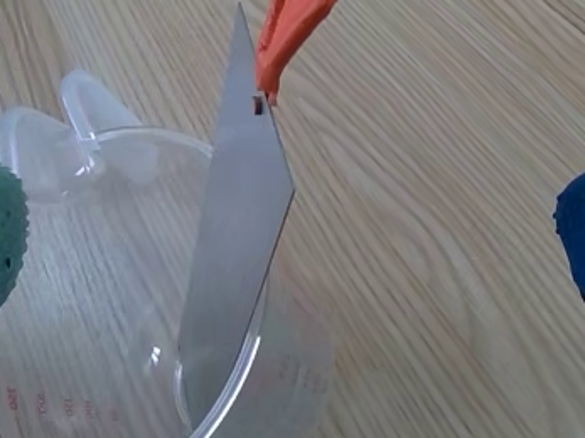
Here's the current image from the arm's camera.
Question: What's the distance from my viewpoint to the point at [246, 258] (millimeters)? Roughly is fine.
Answer: 135 mm

Question: Estimate depth: the point at [366, 152]. [millimeters] Roughly is fine.
Answer: 257 mm

Question: Find the distance between the point at [246, 258] and the point at [262, 162]. [millimeters] Roughly is fine.
Answer: 24 mm

Question: Depth to the point at [469, 61], please. [millimeters] Roughly is fine.
Answer: 256 mm

Question: Depth estimate for the point at [262, 162], please. [millimeters] Roughly is fine.
Answer: 120 mm

Question: Now determine: the point at [312, 211] or the point at [508, 272], which is farther from the camera?
Answer: the point at [312, 211]

Question: Depth of the point at [115, 41] from the viewer (millimeters)? Roughly is fine.
Answer: 336 mm

Question: Measure how far the point at [312, 211] and the point at [115, 41] are from each other. [millimeters] Roughly is fine.
Answer: 154 mm

